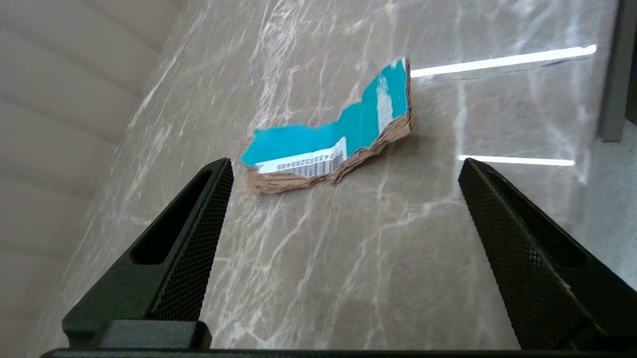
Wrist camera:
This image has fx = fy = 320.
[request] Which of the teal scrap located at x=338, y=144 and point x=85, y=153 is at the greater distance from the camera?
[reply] point x=85, y=153
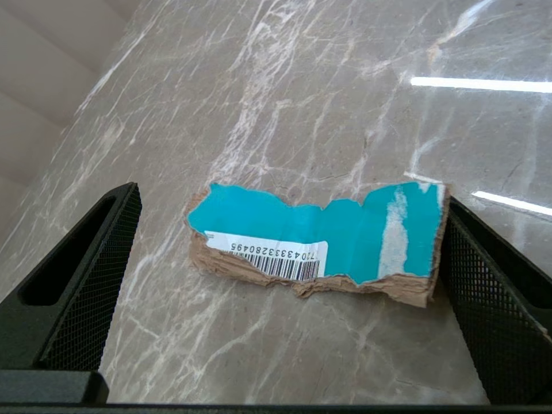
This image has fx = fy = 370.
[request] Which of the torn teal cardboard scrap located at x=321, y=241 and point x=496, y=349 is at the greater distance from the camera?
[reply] torn teal cardboard scrap located at x=321, y=241
